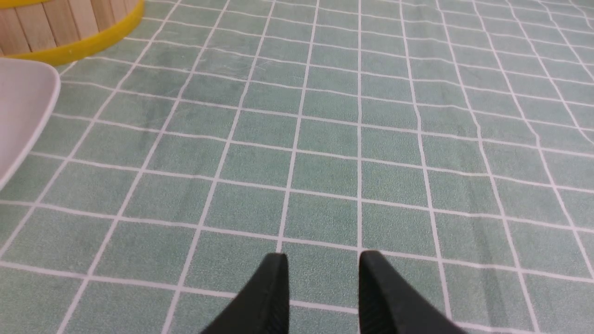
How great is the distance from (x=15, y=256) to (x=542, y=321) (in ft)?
0.935

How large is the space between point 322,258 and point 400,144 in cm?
12.3

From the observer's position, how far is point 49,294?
21.2 cm

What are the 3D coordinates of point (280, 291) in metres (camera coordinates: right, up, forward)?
(-0.006, -0.027, 0.098)

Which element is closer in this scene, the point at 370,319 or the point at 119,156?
the point at 370,319

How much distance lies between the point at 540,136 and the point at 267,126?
22.2 centimetres

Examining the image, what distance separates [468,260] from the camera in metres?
0.253

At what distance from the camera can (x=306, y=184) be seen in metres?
0.282

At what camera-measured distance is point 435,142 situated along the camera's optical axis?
328mm

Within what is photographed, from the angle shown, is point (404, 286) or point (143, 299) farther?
point (143, 299)

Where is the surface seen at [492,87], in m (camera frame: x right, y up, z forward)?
(0.172, 0.081, 0.392)

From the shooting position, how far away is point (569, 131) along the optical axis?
1.166 ft

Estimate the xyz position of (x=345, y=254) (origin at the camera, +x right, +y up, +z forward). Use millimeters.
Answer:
(23, -47, 246)

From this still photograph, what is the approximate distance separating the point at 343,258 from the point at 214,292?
0.245 ft

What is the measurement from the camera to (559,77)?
41.7 centimetres

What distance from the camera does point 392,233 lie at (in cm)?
26.1

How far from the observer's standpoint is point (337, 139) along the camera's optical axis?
0.317m

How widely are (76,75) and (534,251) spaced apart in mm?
358

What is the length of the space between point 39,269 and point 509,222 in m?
0.278

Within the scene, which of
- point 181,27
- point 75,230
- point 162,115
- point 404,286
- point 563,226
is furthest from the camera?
point 181,27

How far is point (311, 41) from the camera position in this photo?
417mm

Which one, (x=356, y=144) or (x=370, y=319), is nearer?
(x=370, y=319)

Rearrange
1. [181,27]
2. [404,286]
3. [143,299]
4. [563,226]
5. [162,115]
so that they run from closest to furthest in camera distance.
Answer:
[404,286], [143,299], [563,226], [162,115], [181,27]
